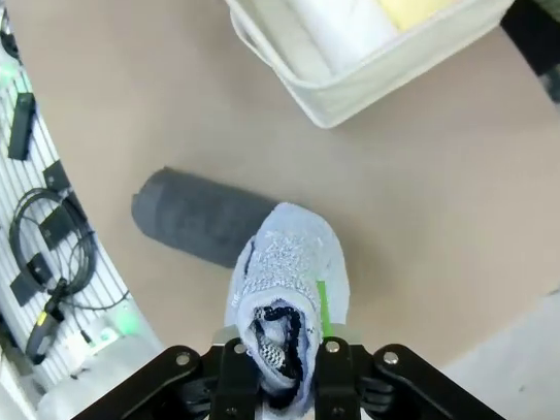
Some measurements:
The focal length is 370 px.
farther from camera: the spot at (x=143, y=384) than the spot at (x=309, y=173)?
no
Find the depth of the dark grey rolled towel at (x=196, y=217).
roughly 37.8 cm
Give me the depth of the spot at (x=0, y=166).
roughly 70.1 cm
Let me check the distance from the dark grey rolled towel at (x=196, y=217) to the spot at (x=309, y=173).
roughly 13.7 cm
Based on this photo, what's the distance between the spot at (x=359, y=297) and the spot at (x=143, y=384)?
roughly 36.3 cm
